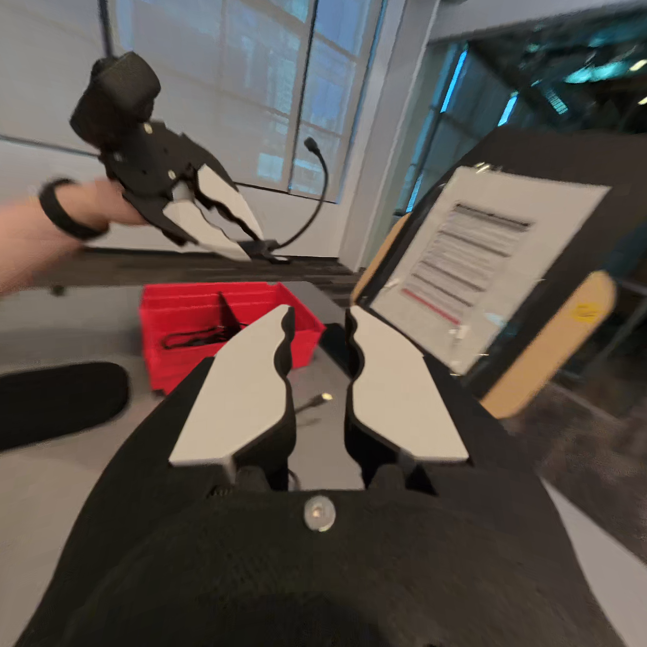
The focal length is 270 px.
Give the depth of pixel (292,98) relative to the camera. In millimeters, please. 2673 mm.
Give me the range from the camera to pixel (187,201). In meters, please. 0.272 m.
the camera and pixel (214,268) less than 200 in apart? Yes.
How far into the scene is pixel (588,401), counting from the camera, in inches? 84.6 in.
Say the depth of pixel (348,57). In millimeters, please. 2748 mm.
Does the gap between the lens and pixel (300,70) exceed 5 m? No.
